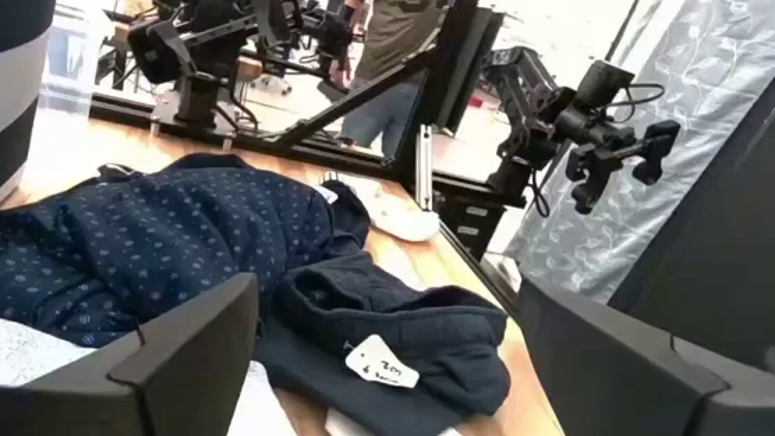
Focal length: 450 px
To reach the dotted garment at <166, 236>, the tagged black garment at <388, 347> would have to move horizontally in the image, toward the left.
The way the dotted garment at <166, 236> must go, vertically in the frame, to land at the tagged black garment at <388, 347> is down.
